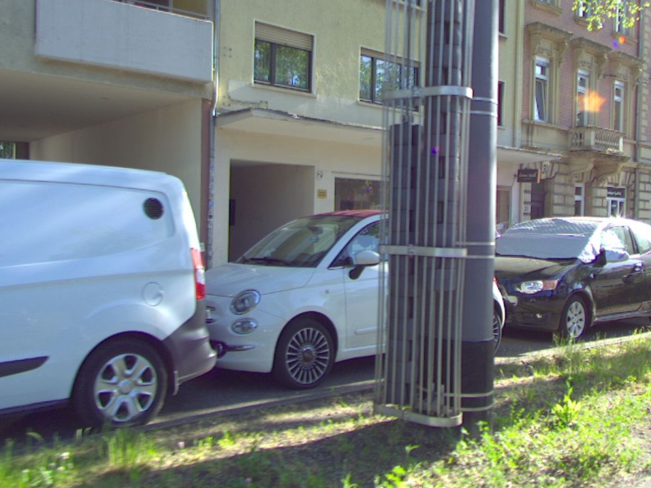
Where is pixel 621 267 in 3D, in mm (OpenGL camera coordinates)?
(3813, -281, -8957)

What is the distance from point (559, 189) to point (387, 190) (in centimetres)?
2062

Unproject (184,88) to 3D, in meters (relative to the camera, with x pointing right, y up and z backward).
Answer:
(-2.87, 3.04, -13.51)

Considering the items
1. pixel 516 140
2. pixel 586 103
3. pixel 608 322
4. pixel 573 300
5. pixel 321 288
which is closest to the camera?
pixel 321 288

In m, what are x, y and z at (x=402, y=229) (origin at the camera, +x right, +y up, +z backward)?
(0.46, 0.08, -4.10)

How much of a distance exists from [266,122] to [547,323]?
815cm

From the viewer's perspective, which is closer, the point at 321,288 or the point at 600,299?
the point at 321,288

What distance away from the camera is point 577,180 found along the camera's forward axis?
24060mm

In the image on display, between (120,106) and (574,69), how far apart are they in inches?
625

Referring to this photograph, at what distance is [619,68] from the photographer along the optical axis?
83.8 ft

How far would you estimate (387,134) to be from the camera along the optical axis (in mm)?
4131

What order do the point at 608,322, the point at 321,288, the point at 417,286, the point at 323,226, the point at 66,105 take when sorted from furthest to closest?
the point at 66,105 → the point at 608,322 → the point at 323,226 → the point at 321,288 → the point at 417,286

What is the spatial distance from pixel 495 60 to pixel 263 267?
248 centimetres

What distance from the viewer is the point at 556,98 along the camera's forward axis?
23.1 m

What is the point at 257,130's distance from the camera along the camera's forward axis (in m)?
14.9

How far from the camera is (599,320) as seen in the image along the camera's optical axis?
962 centimetres

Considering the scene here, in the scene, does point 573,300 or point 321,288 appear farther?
point 573,300

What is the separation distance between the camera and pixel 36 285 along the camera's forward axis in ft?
12.8

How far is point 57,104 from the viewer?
51.4ft

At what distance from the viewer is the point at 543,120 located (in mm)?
22378

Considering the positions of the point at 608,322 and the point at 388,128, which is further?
the point at 608,322

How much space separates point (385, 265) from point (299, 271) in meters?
1.62

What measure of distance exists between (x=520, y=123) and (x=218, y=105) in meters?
11.2
